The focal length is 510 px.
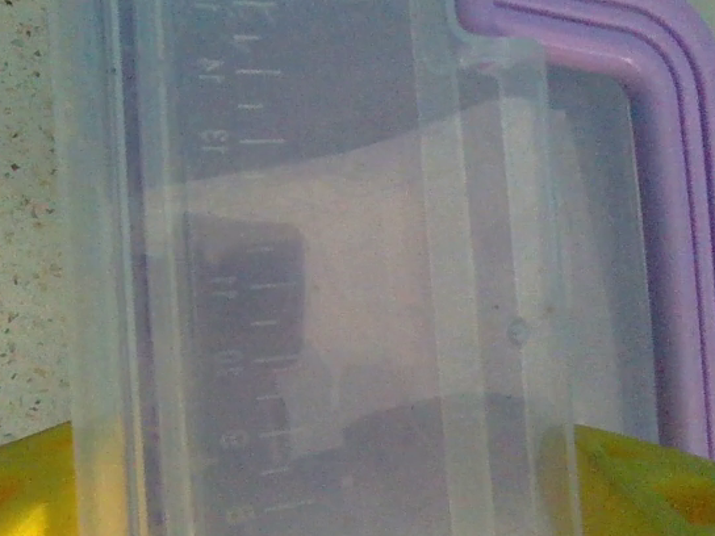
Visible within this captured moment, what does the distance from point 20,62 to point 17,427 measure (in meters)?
0.128

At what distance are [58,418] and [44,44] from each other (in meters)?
0.133

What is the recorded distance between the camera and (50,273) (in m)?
0.174

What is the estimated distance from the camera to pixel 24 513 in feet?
0.202

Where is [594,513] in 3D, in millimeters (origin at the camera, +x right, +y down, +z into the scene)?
(36, 38, 80)

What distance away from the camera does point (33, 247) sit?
17.3 cm

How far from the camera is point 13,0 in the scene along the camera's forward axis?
0.568 ft

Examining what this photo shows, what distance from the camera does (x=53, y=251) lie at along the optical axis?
0.174 meters

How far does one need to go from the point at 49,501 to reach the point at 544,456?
0.238ft

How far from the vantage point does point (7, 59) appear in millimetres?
172

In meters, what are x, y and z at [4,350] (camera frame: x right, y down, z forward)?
(-0.122, 0.028, 0.169)

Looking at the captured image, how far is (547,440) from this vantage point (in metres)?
0.083

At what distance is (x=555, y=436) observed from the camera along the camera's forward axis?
0.083 metres

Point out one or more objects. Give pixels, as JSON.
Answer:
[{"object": "purple handle", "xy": [668, 145]}]
